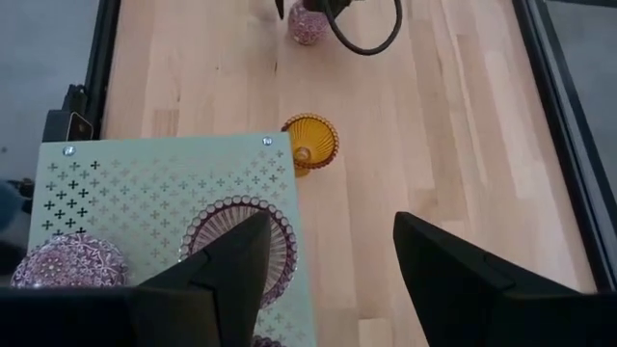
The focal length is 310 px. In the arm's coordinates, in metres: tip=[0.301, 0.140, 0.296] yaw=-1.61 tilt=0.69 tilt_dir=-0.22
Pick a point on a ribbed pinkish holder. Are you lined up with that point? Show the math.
Ribbed pinkish holder: at (278, 253)
Spot straight below the gripper: (279, 259)
Offset right in the picture: about -0.015 m
Offset up in the picture: about -0.005 m
Picture right, in the arm's axes = (cos(yaw), sin(yaw)) = (cos(-1.61), sin(-1.61)) = (-0.039, -0.999)
Picture up, in the arm's axes = (-sin(yaw), cos(yaw)) = (0.999, -0.039)
Move = offset right * picture right + offset up * picture up = -0.015 * (-0.039, -0.999) + (-0.005) * (0.999, -0.039) = (-0.004, 0.015) m
New position = tip + move = (0.301, 0.140) + (-0.004, 0.015) = (0.297, 0.155) m
Distance to move = sqrt((-0.004)^2 + 0.015^2) = 0.016 m
Lined up (within 0.02 m)? 0.016 < 0.02, so yes
